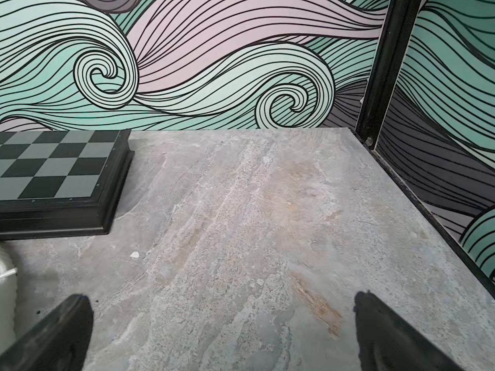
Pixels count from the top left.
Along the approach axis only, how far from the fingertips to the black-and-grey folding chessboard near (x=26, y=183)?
0.183 metres
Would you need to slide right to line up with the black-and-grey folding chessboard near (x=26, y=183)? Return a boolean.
false
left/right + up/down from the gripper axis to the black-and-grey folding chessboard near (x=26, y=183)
0.207 metres to the left and 0.070 metres down
